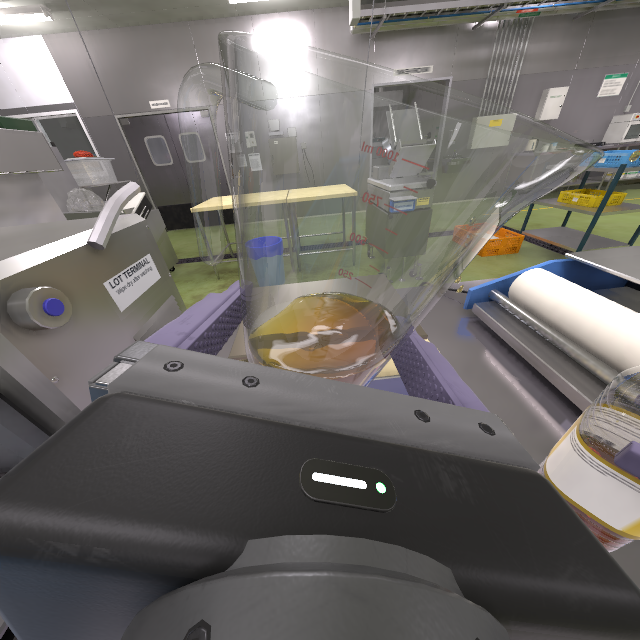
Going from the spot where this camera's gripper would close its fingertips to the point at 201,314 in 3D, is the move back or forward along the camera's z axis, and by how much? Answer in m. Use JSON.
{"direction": "back", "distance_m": 0.071}

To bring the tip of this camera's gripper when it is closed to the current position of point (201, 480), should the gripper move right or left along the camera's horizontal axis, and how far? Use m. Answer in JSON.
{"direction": "left", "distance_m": 0.022}

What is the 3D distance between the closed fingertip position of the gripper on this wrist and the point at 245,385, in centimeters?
12.4

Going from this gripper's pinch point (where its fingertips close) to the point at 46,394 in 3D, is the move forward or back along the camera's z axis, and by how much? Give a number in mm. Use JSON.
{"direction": "forward", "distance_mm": 146}

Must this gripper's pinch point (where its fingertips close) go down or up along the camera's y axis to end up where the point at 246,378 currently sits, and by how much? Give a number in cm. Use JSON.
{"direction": "down", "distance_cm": 2.1}

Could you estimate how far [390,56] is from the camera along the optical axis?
416.8 centimetres

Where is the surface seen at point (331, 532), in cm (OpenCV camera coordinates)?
(0.2, 3.4, 3.9)

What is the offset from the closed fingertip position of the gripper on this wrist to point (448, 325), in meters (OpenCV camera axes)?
(0.317, 0.019, 0.418)

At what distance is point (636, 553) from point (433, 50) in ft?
21.11

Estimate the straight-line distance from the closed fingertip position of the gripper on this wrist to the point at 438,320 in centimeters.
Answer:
53.2

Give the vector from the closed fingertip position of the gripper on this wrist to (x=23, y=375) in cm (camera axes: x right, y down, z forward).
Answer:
(-37.8, 7.6, 12.4)

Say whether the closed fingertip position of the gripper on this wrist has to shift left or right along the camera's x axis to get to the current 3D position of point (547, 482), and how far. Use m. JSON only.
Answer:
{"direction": "right", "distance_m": 0.054}

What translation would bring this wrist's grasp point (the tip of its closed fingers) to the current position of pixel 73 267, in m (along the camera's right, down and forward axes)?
(-0.386, -0.077, 0.194)

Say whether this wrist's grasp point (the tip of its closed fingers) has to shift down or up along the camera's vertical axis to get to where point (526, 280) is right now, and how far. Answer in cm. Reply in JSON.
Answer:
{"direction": "up", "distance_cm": 7.8}

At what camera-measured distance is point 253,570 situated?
0.03 m

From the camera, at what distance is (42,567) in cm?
3.2

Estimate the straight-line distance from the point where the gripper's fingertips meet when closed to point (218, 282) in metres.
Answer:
3.04

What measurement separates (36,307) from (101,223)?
190 millimetres

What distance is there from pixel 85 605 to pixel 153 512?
1.8cm

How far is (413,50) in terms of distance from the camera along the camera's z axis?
13.606 feet
